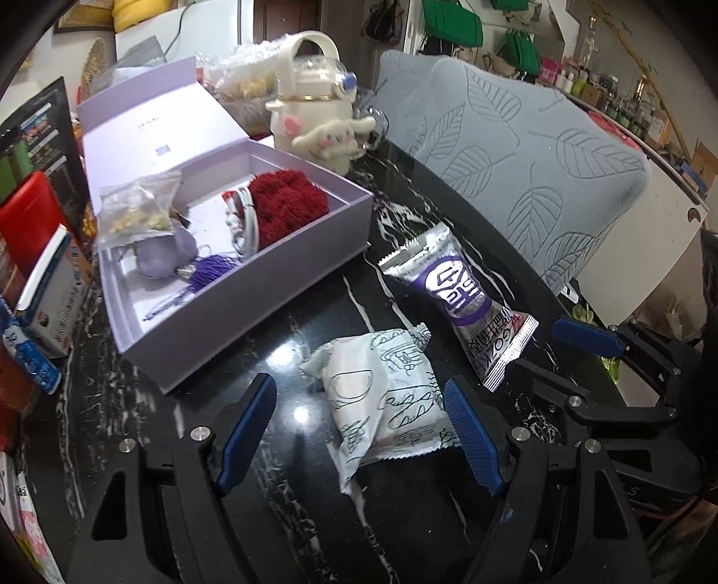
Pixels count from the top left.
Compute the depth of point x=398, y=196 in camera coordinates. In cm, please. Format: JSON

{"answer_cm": 32.5}

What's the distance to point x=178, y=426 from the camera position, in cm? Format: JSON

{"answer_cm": 14.6}

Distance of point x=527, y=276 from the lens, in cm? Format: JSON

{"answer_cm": 26.0}

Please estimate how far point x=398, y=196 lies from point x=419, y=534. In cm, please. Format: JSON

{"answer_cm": 34.3}

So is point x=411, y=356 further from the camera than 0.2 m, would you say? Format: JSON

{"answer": false}

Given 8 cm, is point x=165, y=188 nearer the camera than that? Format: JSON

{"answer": false}

